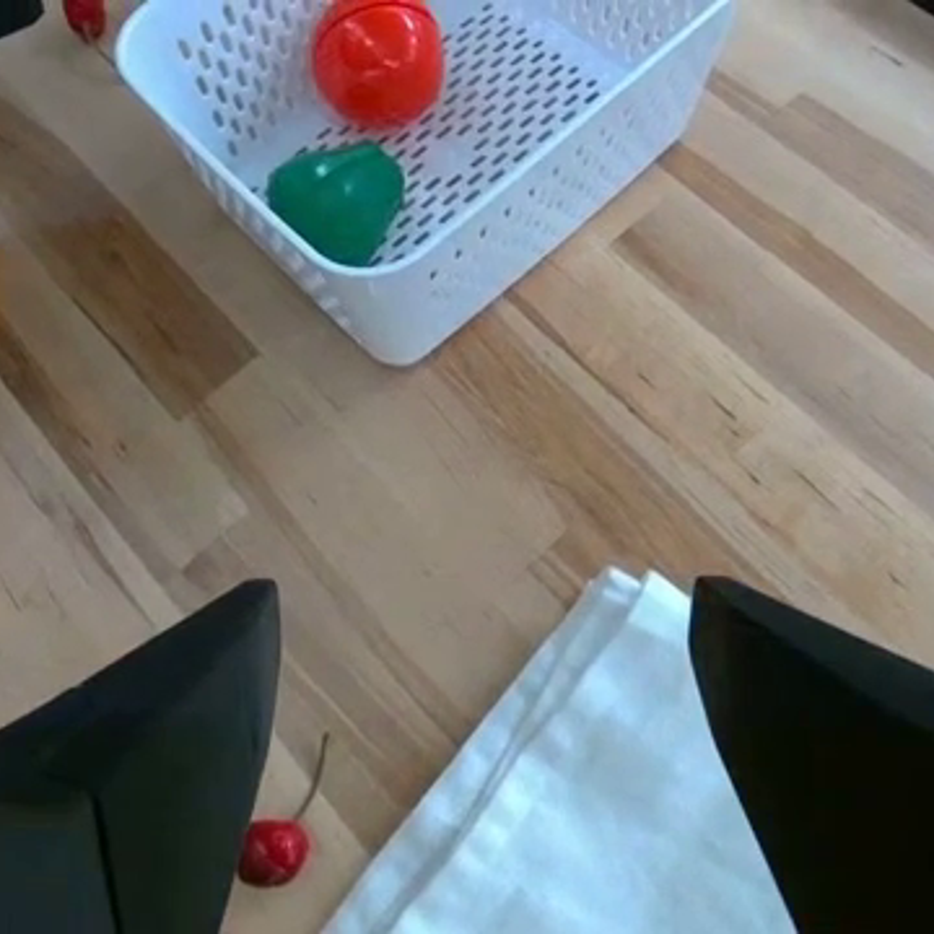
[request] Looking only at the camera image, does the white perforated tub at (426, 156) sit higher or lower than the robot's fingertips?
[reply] Higher
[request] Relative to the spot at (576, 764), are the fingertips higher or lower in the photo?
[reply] Higher
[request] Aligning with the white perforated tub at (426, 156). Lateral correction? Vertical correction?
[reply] Left 1 cm and up 5 cm
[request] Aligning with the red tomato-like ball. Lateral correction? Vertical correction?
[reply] Left 3 cm and up 9 cm
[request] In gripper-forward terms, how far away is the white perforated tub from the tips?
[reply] 29 cm
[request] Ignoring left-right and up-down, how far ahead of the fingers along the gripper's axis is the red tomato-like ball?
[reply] 27 cm
